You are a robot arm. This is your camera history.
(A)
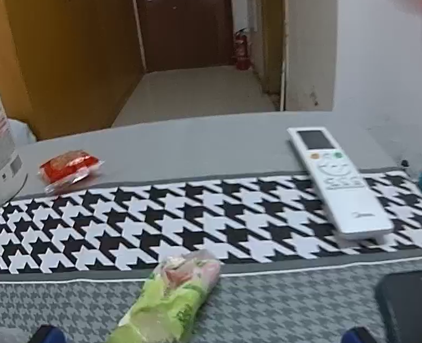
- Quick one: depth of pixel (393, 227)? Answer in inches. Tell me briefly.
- 9.4 in from the camera.
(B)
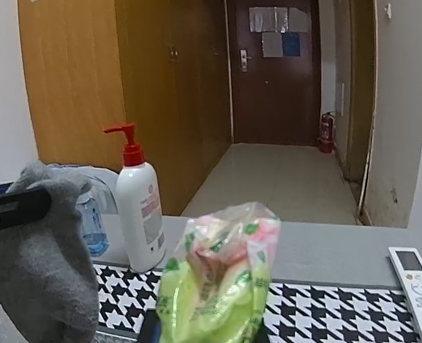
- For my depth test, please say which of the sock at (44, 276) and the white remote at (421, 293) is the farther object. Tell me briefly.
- That's the white remote.
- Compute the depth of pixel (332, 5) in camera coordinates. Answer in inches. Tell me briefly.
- It's about 127.4 in away.
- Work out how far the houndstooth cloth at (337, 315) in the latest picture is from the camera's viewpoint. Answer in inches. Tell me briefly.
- Estimated at 13.2 in.
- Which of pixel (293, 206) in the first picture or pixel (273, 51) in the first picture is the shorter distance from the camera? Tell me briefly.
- Pixel (293, 206) in the first picture is the nearer one.
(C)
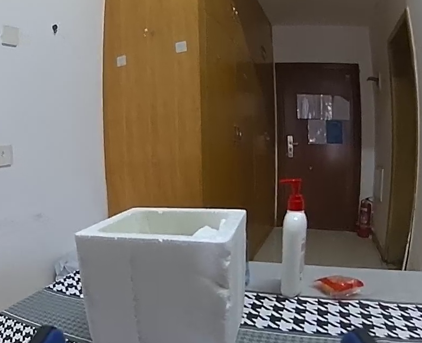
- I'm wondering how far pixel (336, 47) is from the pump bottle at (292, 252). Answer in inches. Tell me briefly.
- Looks like 152.7 in.
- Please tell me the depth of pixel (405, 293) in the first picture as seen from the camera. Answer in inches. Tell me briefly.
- Somewhere near 7.3 in.
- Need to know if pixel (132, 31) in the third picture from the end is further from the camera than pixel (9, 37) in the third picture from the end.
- yes
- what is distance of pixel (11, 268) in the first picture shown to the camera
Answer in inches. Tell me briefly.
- Around 9.9 in.
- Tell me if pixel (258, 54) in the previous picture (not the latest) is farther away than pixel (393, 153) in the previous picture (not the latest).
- yes
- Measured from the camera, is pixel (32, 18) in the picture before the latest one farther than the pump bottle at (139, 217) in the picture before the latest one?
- yes
